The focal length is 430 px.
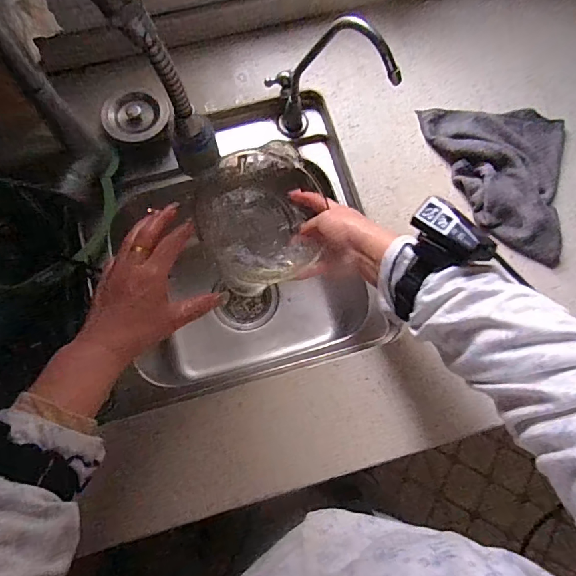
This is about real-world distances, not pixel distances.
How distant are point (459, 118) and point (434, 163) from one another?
75mm

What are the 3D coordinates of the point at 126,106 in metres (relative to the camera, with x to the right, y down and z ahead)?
(-0.206, -0.230, 0.548)

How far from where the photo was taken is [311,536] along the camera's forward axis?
1.132ft

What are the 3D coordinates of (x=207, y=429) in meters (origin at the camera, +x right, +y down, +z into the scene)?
(-0.087, 0.153, 0.467)

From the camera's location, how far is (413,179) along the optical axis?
1.809 ft

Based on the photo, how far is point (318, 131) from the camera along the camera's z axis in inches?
23.37

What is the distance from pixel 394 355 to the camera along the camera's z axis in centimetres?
48.9

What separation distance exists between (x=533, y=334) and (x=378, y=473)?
23.9 centimetres

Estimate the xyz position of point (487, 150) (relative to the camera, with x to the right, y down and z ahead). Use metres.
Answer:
(0.246, -0.170, 0.536)

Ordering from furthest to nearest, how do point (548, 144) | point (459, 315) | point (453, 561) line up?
point (548, 144) > point (459, 315) > point (453, 561)

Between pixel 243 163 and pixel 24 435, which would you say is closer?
pixel 24 435

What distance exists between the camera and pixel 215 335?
27.52 inches

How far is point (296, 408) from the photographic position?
19.09 inches

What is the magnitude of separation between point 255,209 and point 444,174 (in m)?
0.245

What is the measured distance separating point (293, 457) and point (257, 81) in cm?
47.6

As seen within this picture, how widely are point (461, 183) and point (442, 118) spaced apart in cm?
9.8

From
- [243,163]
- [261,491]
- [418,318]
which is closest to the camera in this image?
[418,318]

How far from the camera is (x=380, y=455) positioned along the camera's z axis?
0.460m

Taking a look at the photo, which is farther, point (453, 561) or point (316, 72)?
point (316, 72)

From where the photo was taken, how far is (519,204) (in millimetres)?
528

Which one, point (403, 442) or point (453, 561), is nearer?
point (453, 561)

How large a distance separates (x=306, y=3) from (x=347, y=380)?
20.35 inches

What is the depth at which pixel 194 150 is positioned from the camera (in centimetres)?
37.1
